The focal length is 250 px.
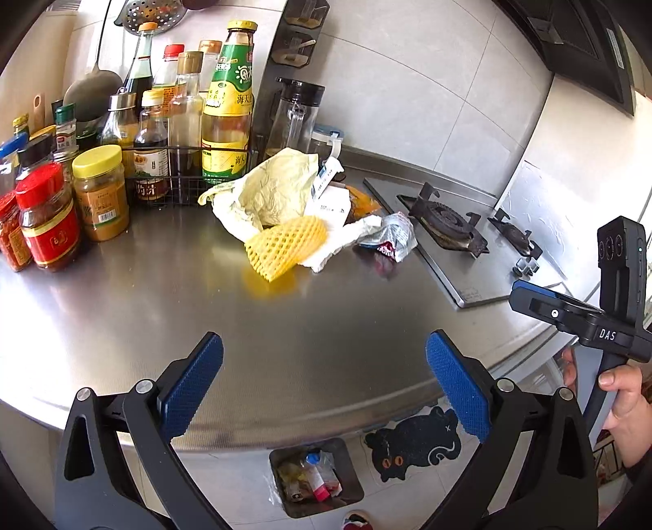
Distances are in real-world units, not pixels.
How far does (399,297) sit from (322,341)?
13.2cm

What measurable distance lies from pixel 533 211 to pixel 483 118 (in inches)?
17.62

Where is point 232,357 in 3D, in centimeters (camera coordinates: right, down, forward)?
(-8.1, 8.2, 19.6)

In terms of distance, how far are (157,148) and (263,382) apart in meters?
0.31

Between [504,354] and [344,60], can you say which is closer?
[504,354]

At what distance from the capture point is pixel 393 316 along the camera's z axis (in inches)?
11.34

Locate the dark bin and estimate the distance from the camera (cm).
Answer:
(316, 477), 51.4 cm

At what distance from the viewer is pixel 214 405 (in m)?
0.16

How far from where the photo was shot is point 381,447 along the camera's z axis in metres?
0.83

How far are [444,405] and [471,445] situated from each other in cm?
30.0

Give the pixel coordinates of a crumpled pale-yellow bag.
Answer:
(269, 190)

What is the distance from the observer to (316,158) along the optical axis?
0.33 metres

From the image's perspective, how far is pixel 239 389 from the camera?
17.6 cm

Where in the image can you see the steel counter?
[310, 326]

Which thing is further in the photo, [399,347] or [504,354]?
[504,354]

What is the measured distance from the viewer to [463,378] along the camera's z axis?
74 millimetres

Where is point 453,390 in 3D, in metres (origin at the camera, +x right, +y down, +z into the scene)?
(0.049, 0.050, 0.079)

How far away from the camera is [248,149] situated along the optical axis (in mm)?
320

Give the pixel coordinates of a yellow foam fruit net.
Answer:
(285,247)

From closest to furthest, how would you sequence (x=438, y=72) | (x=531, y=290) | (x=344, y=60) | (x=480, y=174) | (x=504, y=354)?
1. (x=531, y=290)
2. (x=504, y=354)
3. (x=344, y=60)
4. (x=438, y=72)
5. (x=480, y=174)

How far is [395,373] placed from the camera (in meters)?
0.23
